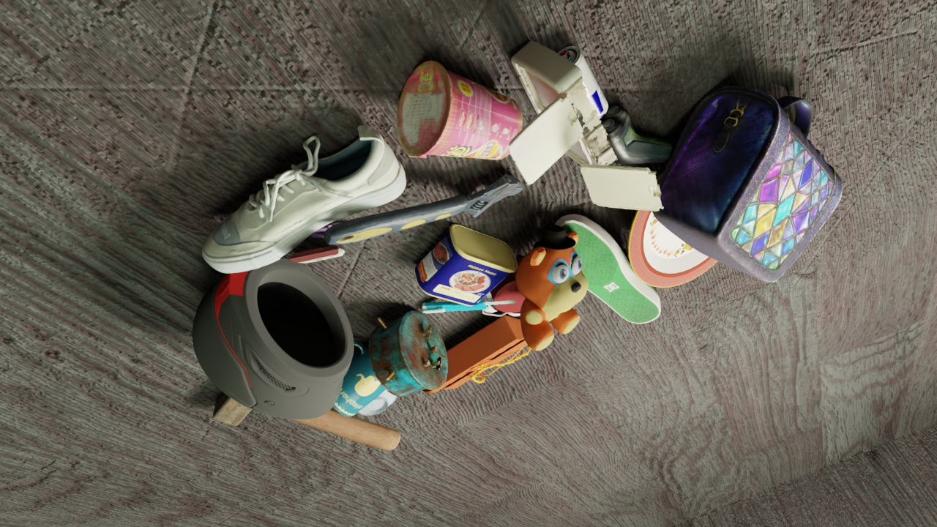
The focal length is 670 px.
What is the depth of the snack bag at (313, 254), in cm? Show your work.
Opposite edges: (289, 260), (343, 249)
Actual size across the line of sight ≈ 6.6 cm
Size in pixels = √((343 − 289)² + (260 − 249)²) = 55 px
Distance = focal length × actual size ÷ size in pixels = 670 × 6.6 ÷ 55 = 80.4 cm
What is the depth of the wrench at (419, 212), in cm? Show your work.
Opposite edges: (325, 242), (522, 186)
Actual size across the line of sight ≈ 24.3 cm
Size in pixels = √((522 − 325)² + (242 − 186)²) = 205 px
Distance = focal length × actual size ÷ size in pixels = 670 × 24.3 ÷ 205 = 79.4 cm
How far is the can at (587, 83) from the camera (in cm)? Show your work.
Opposite edges: (565, 46), (607, 112)
Actual size across the line of sight ≈ 8.6 cm
Size in pixels = √((607 − 565)² + (112 − 46)²) = 78 px
Distance = focal length × actual size ÷ size in pixels = 670 × 8.6 ÷ 78 = 73.9 cm
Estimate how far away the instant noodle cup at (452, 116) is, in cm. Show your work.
Opposite edges: (397, 112), (522, 112)
Actual size across the line of sight ≈ 13.3 cm
Size in pixels = 522 − 397 = 125 px
Distance = focal length × actual size ÷ size in pixels = 670 × 13.3 ÷ 125 = 71.3 cm
